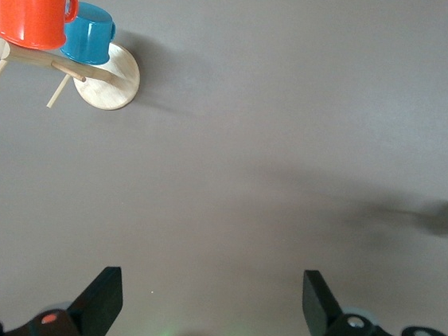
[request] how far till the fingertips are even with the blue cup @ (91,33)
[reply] 31.6cm
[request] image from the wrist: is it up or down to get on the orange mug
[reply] Up
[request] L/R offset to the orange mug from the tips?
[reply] 20.8cm left
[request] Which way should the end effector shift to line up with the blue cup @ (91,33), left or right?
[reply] Left
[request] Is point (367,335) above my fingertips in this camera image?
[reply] No
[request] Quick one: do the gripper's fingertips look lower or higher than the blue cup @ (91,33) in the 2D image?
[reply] Lower
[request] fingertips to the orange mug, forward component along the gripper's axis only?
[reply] 18.3cm
